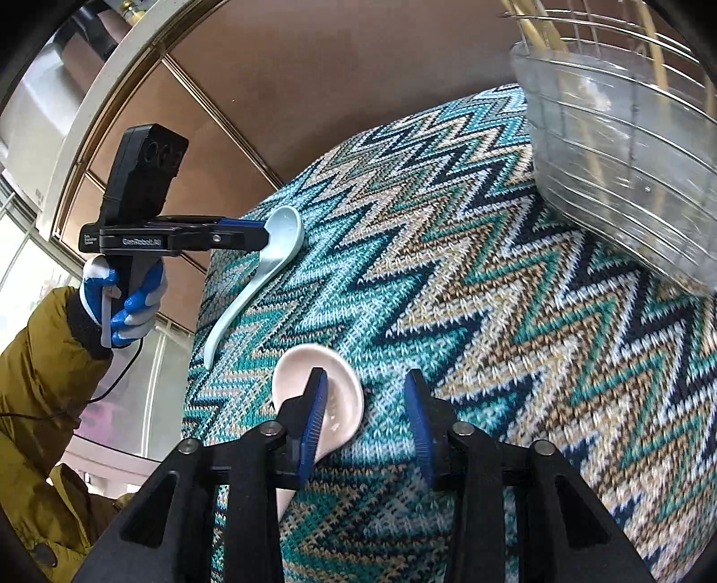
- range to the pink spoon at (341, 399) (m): 0.115
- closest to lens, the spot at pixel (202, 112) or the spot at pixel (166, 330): spot at pixel (202, 112)
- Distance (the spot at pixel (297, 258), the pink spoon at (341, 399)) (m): 0.128
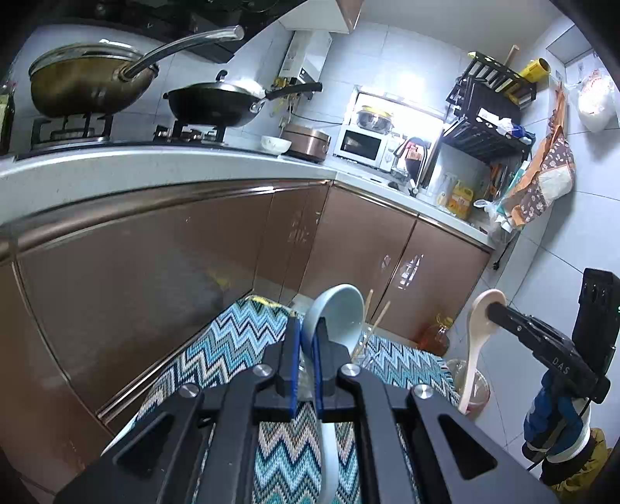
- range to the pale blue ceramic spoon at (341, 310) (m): 0.148
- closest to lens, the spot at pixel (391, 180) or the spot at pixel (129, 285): spot at pixel (129, 285)
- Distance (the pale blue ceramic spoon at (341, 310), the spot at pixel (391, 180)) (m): 1.571
